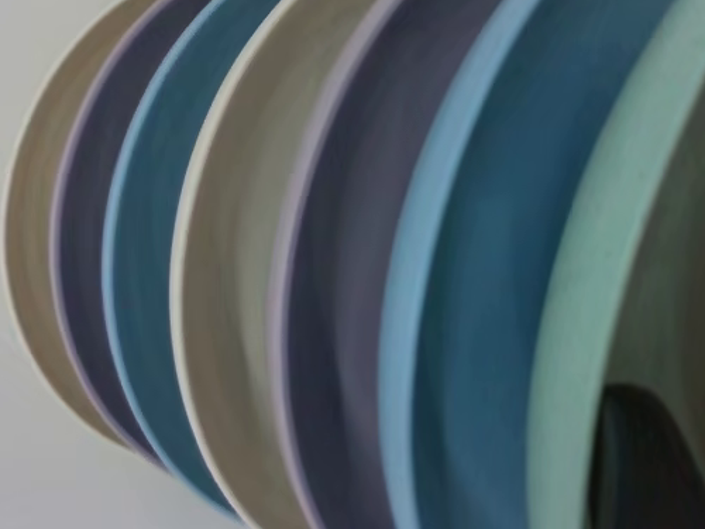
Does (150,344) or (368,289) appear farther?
(150,344)

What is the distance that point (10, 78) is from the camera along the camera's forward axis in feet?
1.166

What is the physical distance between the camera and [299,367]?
0.179 metres

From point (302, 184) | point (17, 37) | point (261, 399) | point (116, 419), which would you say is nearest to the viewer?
point (302, 184)

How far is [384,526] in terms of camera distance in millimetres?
194

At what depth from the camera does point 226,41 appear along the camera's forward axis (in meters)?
0.230

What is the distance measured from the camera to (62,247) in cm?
25.5

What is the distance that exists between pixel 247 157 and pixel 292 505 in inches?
3.59

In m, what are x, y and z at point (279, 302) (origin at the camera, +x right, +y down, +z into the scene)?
(-0.015, 0.008, 0.176)

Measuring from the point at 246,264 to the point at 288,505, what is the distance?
0.213ft

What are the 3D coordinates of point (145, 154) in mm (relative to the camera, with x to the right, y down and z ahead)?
(-53, -29, 228)

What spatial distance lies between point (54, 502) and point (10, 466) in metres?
0.024

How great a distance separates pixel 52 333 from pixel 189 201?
0.349 feet

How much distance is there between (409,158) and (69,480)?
0.261 metres

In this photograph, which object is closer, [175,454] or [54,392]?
[175,454]

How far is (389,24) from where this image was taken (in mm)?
175

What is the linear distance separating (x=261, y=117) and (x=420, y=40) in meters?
0.048

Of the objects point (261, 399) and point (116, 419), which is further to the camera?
point (116, 419)

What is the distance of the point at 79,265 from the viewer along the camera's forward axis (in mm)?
255

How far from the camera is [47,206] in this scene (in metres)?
0.276

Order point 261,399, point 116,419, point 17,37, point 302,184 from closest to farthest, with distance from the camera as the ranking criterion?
point 302,184 → point 261,399 → point 116,419 → point 17,37

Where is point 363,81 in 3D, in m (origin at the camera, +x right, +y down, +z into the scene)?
(0.002, -0.037, 0.175)

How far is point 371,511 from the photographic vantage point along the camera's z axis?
0.191 m
